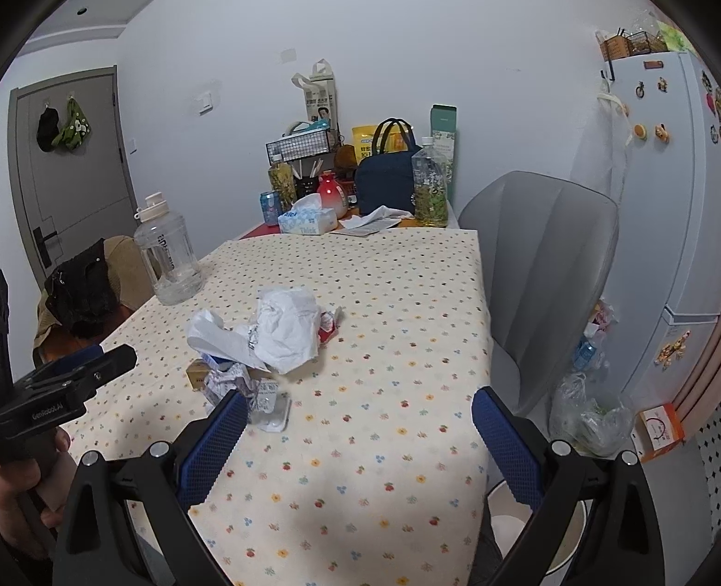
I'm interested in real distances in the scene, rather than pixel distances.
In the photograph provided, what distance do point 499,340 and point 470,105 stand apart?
838mm

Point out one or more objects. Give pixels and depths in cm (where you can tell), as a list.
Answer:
- fridge (673, 214)
- grey chair (539, 278): 57.3 cm
- crumpled silver wrapper (248, 392)
- white bin (517, 526)
- crumpled white bag (287, 332): 29.2 cm

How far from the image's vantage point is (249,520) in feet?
0.524

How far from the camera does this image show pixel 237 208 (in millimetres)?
1277

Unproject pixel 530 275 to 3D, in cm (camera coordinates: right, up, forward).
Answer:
(41.6, 4.9, 60.8)

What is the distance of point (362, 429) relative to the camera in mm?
237

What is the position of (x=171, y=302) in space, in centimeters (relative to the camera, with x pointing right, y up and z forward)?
(-39.1, -1.3, 49.5)

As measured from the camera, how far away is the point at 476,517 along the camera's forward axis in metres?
0.153

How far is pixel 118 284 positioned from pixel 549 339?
3.630 feet

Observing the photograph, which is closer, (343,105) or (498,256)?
(498,256)

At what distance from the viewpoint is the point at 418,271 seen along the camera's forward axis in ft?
1.609

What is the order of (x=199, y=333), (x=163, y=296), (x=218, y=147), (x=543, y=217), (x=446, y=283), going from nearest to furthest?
1. (x=199, y=333)
2. (x=446, y=283)
3. (x=163, y=296)
4. (x=543, y=217)
5. (x=218, y=147)

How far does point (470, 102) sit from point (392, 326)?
0.954m

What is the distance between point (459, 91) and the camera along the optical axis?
2.663 feet

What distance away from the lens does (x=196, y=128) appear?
1.096 m

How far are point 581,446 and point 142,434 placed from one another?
122.0cm

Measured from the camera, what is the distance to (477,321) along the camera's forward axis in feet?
1.164

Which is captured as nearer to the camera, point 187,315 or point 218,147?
point 187,315
